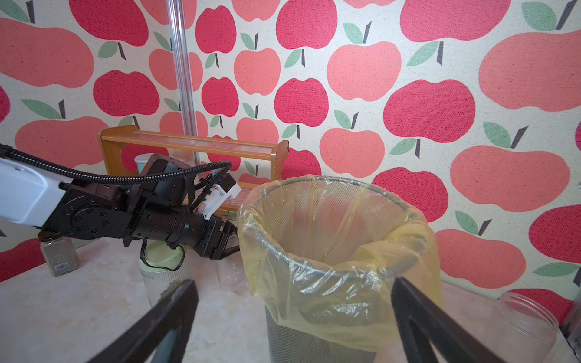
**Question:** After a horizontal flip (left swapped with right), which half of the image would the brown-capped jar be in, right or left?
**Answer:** right

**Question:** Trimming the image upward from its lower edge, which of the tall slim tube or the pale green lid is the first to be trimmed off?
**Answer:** the tall slim tube

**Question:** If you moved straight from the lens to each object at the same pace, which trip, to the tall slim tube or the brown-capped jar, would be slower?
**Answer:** the brown-capped jar

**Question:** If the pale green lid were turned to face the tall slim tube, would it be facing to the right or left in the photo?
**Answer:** right

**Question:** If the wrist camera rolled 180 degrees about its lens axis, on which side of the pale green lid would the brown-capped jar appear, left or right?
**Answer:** right

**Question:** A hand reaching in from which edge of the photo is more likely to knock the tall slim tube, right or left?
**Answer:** right

